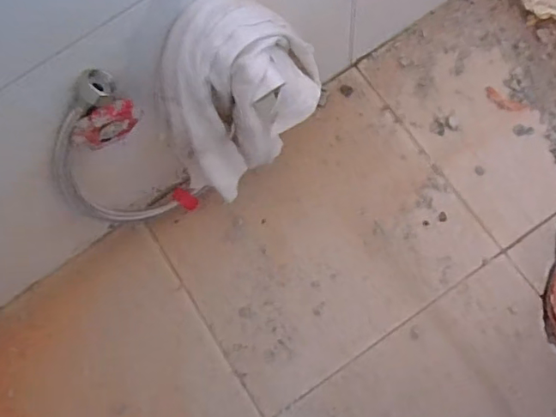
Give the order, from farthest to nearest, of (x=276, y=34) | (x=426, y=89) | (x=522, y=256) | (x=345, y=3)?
1. (x=426, y=89)
2. (x=522, y=256)
3. (x=345, y=3)
4. (x=276, y=34)

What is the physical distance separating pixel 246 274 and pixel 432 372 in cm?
21.2

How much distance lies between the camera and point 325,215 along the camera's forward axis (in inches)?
23.33

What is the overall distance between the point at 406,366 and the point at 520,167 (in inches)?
9.91

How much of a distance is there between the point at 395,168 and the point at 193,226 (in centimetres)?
23.3

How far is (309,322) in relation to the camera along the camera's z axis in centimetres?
56.5

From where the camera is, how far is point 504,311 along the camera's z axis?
552mm

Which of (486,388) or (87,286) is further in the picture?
(87,286)

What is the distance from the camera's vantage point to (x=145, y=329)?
0.579 meters

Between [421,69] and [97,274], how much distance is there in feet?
1.429

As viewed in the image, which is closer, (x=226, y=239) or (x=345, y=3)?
(x=345, y=3)

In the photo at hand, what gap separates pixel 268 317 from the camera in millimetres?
570

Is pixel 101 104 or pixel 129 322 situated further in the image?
pixel 129 322

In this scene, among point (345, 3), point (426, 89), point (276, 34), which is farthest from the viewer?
point (426, 89)

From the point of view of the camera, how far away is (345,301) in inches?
22.29

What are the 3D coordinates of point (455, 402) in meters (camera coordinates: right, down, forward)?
(0.173, 0.189, 0.532)

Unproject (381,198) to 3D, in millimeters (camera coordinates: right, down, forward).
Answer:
(114, -11, 593)

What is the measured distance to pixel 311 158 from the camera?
0.611m

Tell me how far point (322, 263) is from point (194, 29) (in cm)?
29.7

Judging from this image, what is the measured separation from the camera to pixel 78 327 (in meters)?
0.590

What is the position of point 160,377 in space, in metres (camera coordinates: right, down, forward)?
(-0.119, 0.171, 0.569)

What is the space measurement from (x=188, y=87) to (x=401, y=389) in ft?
1.173

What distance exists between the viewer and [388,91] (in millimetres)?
628
